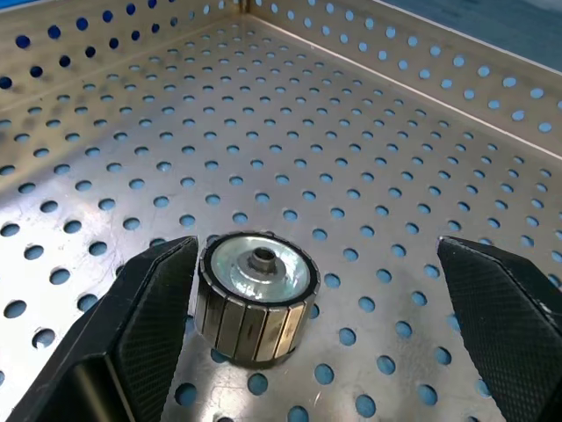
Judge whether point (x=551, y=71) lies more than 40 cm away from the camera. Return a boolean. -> False
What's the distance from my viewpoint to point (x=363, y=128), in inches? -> 8 in
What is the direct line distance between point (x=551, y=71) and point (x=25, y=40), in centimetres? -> 27 cm
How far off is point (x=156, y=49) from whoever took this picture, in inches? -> 9 in
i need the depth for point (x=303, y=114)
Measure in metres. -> 0.20 m
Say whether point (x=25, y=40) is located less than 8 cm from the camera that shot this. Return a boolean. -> False
